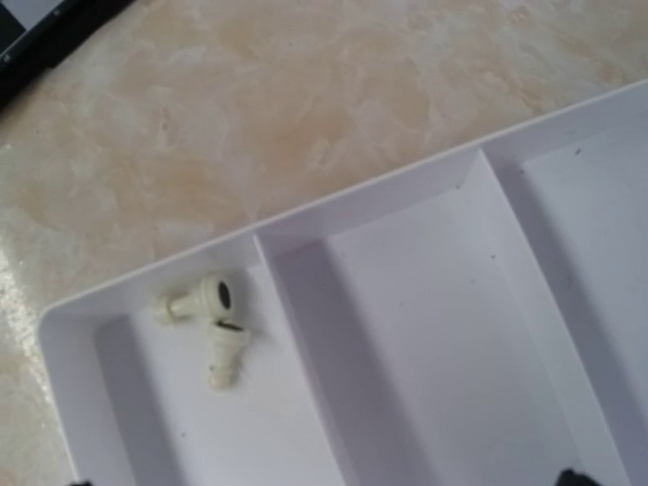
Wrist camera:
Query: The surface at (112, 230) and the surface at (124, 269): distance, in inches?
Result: I get 0.7 in.
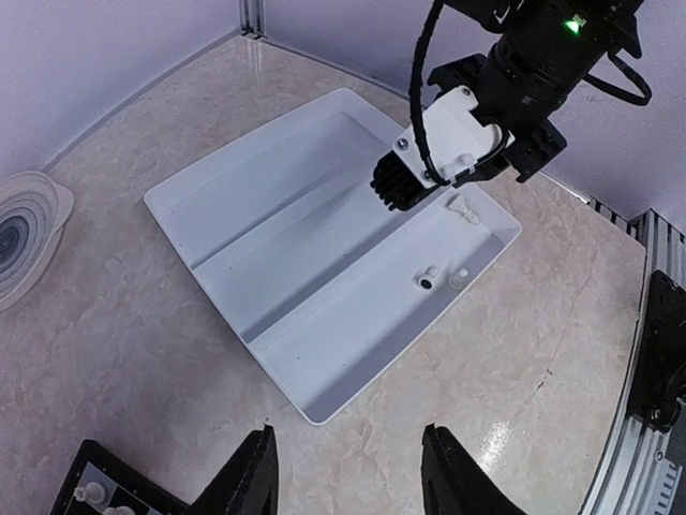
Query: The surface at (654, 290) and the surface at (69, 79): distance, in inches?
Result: I get 31.0 in.
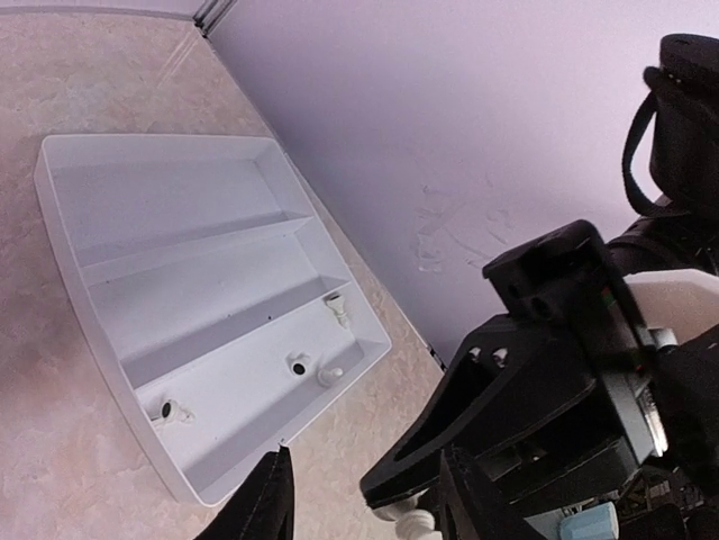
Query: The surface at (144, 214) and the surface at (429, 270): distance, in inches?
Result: I get 16.1 in.
